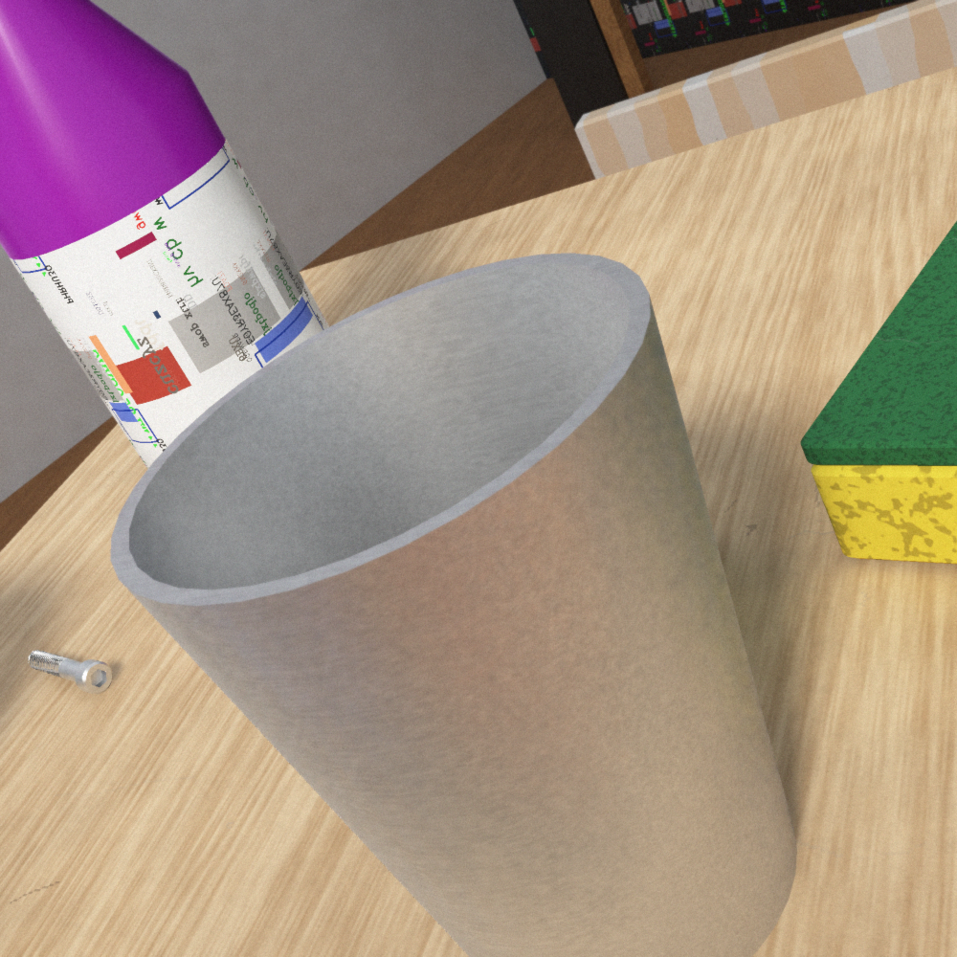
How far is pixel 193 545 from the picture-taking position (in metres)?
0.216

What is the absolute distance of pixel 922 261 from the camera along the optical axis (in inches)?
15.31

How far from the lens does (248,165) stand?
334.7 cm

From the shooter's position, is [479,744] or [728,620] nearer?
[479,744]

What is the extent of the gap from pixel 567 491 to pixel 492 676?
0.026m

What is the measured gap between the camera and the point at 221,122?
3.290m

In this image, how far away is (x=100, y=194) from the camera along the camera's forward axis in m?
0.329

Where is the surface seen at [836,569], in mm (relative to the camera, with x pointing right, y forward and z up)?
(76, 291, -19)

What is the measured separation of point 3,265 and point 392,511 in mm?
2933

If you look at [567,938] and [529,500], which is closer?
[529,500]

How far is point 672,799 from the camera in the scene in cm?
19.6

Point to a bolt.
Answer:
(74,671)

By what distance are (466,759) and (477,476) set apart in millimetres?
74

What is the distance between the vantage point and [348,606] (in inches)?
6.48

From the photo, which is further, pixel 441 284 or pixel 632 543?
pixel 441 284

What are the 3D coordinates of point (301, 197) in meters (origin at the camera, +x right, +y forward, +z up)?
(-0.444, 3.457, 0.706)

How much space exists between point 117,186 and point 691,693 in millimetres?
206

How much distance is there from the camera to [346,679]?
6.81 inches
